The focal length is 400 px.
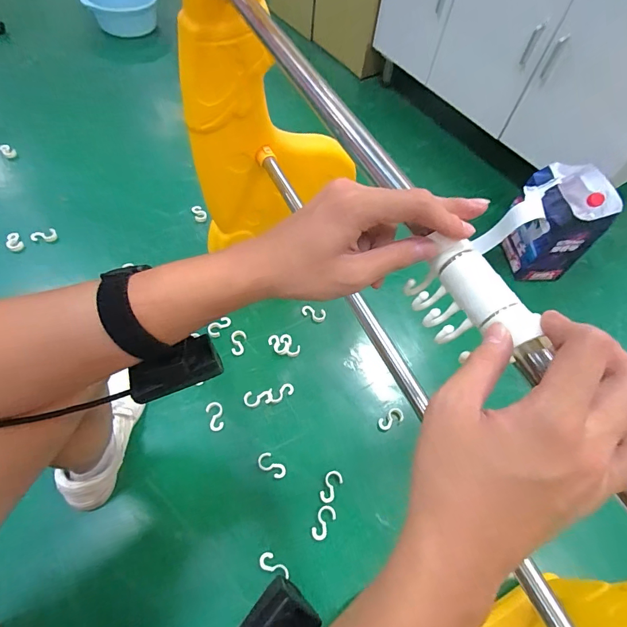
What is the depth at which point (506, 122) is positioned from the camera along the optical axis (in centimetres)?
129.4

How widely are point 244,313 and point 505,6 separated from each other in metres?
1.14

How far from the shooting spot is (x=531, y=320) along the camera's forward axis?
0.23m

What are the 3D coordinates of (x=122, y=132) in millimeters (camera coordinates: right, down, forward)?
(-655, -618, 1379)

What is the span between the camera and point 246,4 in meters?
0.45

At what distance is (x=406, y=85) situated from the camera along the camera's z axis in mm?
1589

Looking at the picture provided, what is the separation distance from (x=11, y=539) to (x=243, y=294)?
2.441 feet

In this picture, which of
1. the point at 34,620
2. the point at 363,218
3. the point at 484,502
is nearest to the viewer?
the point at 484,502

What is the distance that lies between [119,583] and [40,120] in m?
1.53

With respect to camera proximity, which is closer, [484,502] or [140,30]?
[484,502]

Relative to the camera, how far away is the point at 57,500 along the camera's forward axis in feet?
2.39

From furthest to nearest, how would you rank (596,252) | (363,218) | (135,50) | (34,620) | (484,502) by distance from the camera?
(135,50) > (596,252) > (34,620) > (363,218) > (484,502)

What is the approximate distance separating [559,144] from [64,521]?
1.54m

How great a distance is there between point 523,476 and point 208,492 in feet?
2.38

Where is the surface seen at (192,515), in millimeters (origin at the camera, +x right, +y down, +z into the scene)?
(-229, 380, 760)

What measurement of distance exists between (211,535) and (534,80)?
4.672 ft

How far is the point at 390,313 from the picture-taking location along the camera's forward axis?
1084 millimetres

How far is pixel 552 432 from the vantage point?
6.82 inches

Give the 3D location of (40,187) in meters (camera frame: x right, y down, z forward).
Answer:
(-0.860, -0.397, 1.270)

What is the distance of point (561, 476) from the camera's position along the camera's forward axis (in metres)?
0.17

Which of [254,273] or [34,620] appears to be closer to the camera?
[254,273]

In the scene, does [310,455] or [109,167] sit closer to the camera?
[310,455]

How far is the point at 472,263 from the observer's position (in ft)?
0.87
